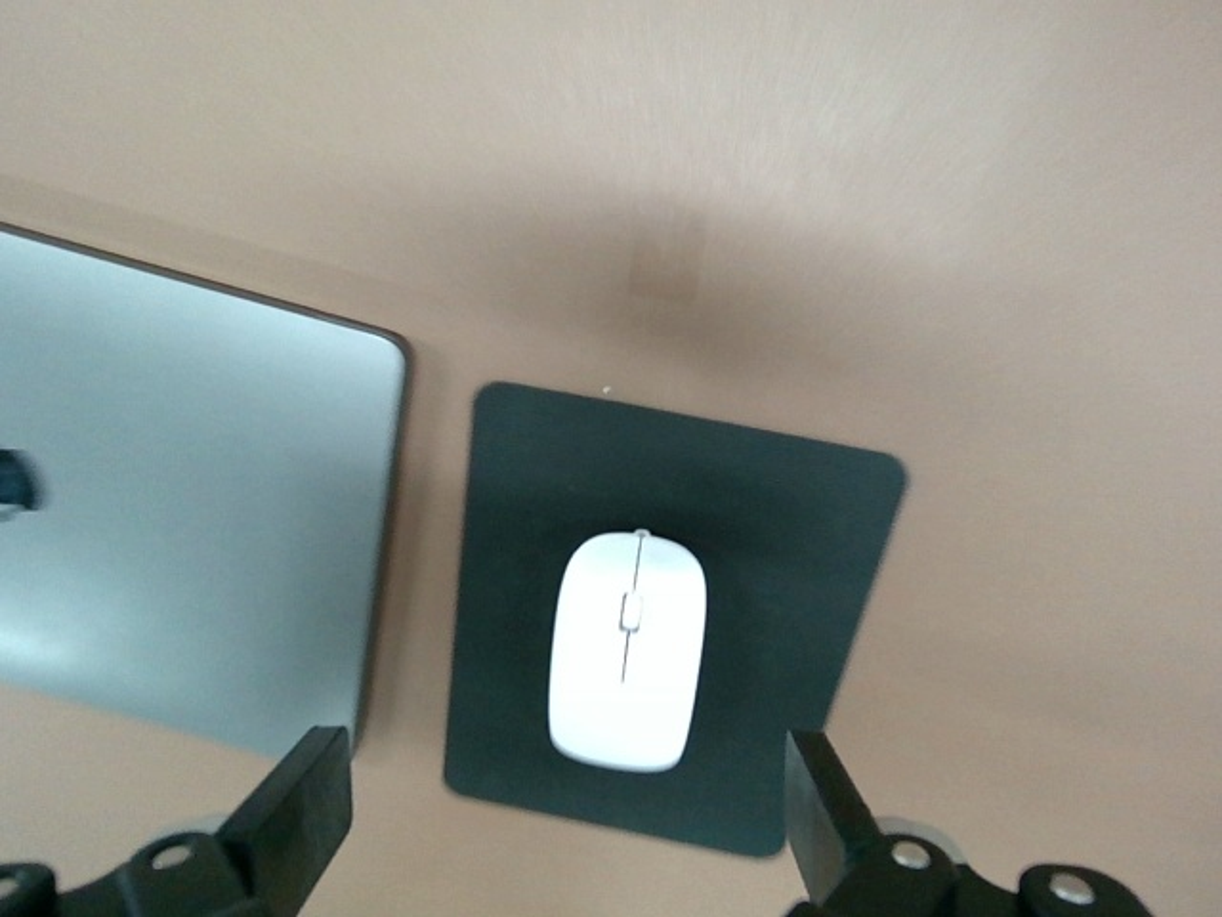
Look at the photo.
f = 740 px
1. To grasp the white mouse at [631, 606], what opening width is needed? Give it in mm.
Around 58 mm across.
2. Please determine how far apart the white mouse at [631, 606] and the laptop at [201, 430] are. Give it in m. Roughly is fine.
0.18 m or so.
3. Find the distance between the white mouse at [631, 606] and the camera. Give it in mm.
Estimated at 290 mm.
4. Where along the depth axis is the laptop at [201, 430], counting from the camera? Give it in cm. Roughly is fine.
Roughly 29 cm from the viewpoint.
